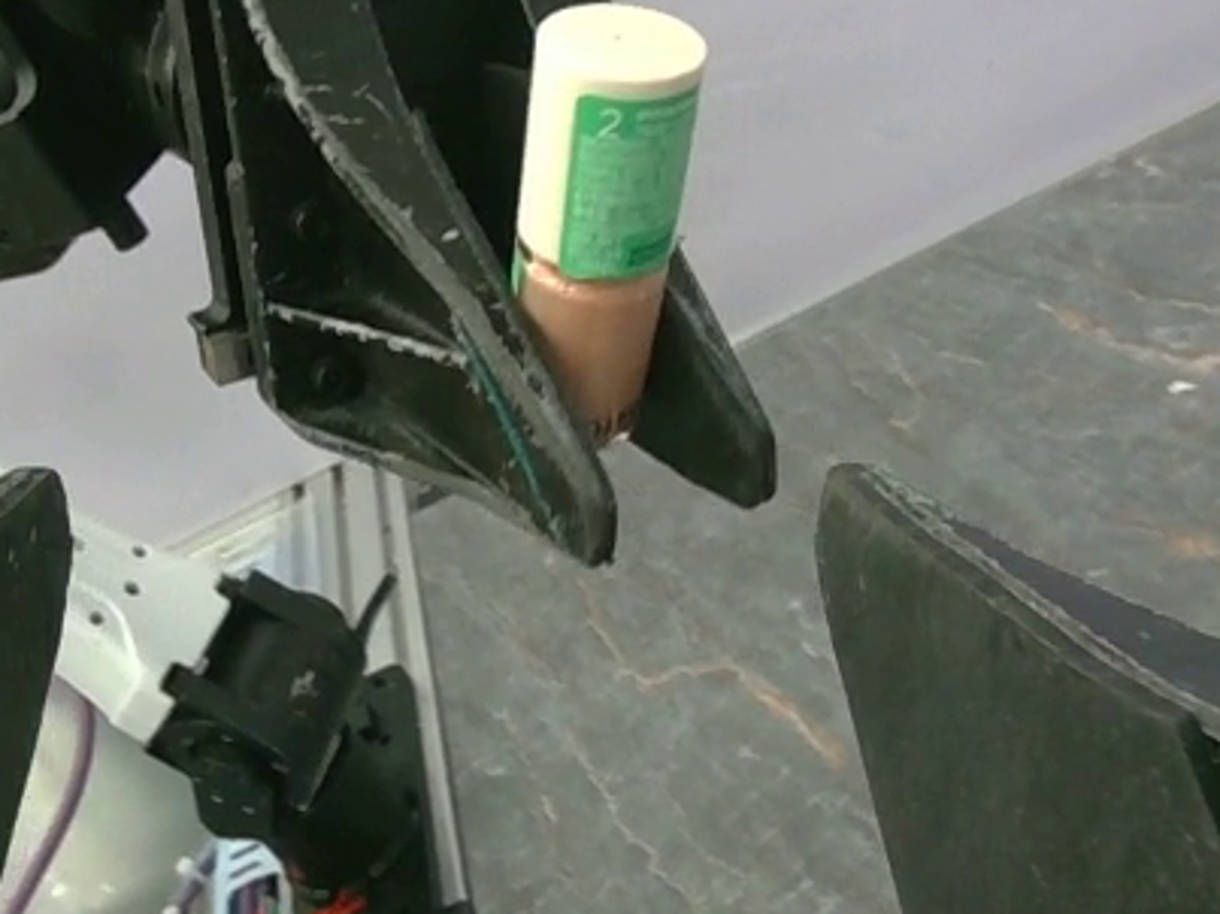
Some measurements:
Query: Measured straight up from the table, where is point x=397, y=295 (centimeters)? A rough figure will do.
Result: 36
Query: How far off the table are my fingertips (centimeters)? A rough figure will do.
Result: 37
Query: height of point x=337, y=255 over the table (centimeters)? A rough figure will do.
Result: 36
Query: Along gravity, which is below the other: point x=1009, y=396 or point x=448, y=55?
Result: point x=1009, y=396
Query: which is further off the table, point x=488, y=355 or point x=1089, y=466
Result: point x=488, y=355
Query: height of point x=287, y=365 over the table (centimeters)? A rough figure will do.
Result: 35
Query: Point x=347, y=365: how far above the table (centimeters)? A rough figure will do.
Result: 35
